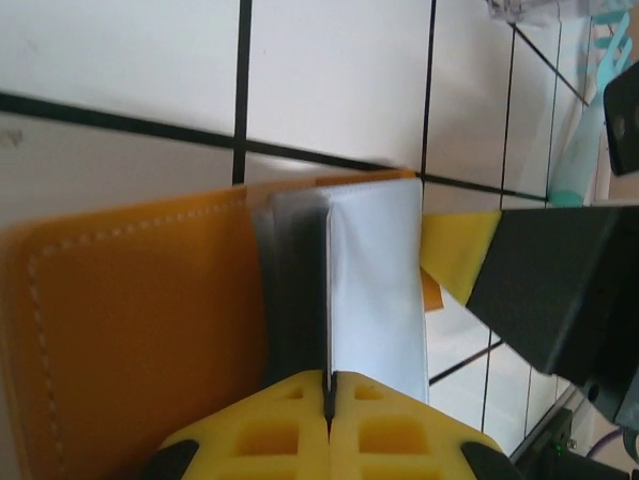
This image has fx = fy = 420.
The depth of pixel (498, 114) is 246 mm.
Between pixel (78, 205) and pixel (386, 256), the object deeper in the scene is pixel (386, 256).
Pixel (572, 36) is at a depth of 350 mm.
In camera coordinates, pixel (100, 56) has a depth of 87 mm.
The distance between the lens and pixel (390, 350) is 140 mm.
